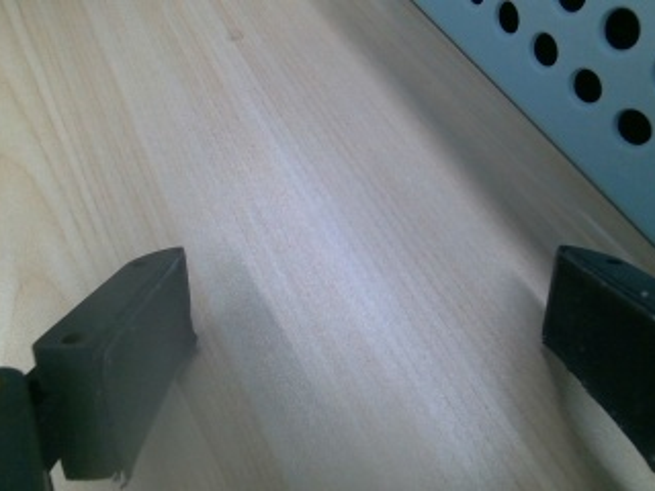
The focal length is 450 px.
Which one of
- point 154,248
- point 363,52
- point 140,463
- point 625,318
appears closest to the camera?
point 625,318

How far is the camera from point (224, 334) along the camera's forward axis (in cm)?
10.2

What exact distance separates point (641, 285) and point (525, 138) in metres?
0.07

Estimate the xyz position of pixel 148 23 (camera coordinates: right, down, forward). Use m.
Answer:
(-0.064, -0.080, 0.159)

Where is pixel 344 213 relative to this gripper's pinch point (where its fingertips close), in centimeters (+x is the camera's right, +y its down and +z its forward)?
(-0.5, -1.5, 0.5)

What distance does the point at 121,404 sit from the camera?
0.06 m

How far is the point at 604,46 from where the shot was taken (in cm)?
9.8

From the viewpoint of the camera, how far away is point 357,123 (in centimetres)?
13.3

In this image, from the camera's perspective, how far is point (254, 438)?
9.1 cm

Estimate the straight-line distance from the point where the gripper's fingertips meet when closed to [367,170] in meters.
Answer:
0.03

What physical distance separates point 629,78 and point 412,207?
5.5 cm

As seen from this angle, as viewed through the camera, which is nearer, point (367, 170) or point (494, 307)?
point (494, 307)

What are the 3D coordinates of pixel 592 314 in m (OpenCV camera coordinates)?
(0.045, 0.012, 0.075)

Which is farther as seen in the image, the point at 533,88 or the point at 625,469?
the point at 533,88

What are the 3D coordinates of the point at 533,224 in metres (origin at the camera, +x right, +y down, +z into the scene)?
(0.053, -0.006, 0.115)

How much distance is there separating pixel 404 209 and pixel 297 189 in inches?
1.15

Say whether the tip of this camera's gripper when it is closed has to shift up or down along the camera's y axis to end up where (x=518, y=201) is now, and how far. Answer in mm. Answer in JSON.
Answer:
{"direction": "up", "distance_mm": 18}

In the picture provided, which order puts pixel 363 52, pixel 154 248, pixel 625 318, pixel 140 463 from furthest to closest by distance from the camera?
pixel 363 52 → pixel 154 248 → pixel 140 463 → pixel 625 318

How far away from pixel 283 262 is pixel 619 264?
0.07 m

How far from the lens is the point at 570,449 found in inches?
3.51

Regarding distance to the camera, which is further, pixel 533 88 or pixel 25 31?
pixel 25 31

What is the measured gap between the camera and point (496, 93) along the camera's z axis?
0.451 feet

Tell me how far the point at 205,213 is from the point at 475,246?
0.07 meters

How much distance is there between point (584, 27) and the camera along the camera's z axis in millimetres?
100

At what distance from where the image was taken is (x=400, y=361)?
0.10m

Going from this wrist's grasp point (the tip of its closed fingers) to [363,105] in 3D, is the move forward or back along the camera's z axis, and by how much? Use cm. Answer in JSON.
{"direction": "forward", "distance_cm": 2.4}

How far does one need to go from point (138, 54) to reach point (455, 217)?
11.9 cm
